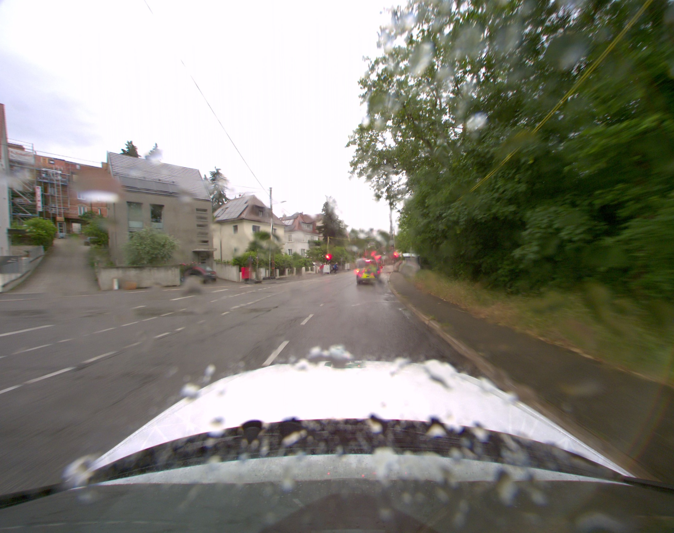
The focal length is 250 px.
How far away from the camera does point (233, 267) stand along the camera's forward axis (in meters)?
22.4

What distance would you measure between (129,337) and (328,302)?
6499 millimetres

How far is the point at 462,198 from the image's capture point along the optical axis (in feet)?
29.7

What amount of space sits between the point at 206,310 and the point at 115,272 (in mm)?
11735

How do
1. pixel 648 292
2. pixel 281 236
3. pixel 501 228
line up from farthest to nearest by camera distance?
pixel 281 236 → pixel 501 228 → pixel 648 292

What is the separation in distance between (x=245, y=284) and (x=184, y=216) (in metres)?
12.0

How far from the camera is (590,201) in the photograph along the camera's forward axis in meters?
5.70

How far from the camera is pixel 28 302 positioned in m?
10.7

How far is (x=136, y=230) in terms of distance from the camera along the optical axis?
65.7ft

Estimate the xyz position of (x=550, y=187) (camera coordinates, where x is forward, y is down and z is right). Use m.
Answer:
(6.87, -2.08, 5.70)

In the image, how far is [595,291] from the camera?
5203 mm

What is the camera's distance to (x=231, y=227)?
36953 mm

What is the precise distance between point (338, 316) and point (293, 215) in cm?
5401

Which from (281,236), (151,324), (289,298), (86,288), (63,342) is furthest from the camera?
(281,236)

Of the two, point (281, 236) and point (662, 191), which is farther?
point (281, 236)

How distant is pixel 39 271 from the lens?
2147 centimetres

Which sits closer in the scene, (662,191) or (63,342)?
(662,191)

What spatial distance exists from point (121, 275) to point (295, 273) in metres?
18.4

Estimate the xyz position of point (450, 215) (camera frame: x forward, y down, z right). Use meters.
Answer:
(7.27, -1.41, 3.14)

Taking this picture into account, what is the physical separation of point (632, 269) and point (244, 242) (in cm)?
3697

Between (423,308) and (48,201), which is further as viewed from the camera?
(48,201)

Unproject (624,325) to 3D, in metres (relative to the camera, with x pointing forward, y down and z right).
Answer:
(3.70, 0.87, 4.15)

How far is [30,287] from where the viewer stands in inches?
598
